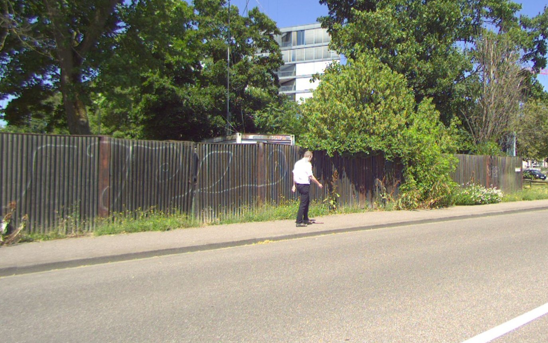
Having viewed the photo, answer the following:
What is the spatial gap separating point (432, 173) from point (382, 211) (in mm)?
3384

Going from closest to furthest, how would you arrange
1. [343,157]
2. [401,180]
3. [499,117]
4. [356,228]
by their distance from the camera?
[356,228] < [343,157] < [401,180] < [499,117]

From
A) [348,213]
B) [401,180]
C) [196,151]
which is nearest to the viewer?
[196,151]

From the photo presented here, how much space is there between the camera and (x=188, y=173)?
32.7 ft

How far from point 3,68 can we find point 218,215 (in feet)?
34.7

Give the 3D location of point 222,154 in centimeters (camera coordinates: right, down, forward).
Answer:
(-133, -44, 1049)

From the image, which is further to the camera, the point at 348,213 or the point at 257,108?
the point at 257,108

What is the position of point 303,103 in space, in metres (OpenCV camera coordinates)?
(1.57, -3.42, 20.41)

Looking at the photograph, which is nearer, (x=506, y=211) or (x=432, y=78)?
(x=506, y=211)

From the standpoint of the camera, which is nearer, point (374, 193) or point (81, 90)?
point (374, 193)

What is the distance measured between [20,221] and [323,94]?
41.2 ft

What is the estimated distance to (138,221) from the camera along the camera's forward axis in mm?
9160

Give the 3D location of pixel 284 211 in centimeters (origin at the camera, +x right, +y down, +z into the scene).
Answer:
(31, 107, 1097)

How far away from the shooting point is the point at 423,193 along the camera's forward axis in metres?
14.3

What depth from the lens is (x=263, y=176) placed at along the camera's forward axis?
11.3m

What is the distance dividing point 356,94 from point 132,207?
34.6ft

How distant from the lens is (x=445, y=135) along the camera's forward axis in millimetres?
16681

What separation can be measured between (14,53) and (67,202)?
960 centimetres

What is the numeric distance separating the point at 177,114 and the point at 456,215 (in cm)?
2250

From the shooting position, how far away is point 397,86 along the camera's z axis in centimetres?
1737

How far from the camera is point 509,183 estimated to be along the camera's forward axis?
18.6 metres

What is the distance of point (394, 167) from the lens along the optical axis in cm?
1420

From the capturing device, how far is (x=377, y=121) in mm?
15747
